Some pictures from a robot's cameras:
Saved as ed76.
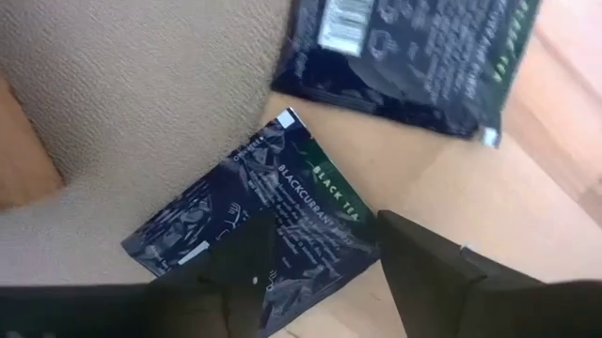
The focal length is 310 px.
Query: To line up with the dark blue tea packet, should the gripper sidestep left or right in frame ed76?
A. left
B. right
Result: B
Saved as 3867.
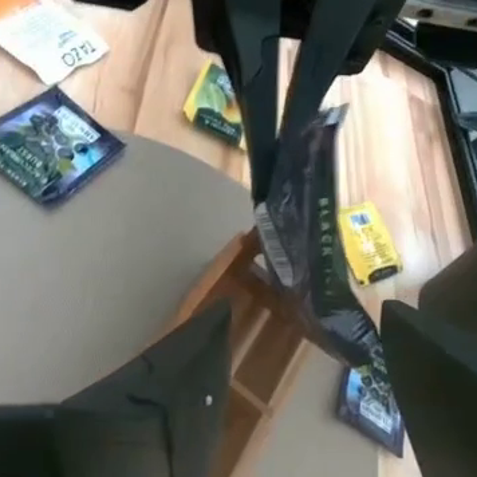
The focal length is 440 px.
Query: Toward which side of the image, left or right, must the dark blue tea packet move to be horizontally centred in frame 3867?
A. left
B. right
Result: B
